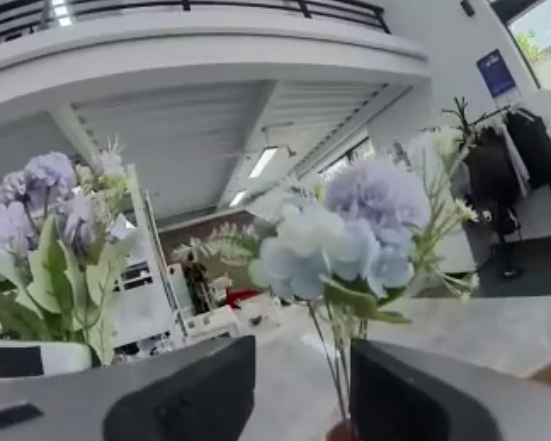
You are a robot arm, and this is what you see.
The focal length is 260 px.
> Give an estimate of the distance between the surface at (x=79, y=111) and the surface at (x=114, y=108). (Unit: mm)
Around 335 mm
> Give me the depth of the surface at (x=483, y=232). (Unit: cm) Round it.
Around 236 cm
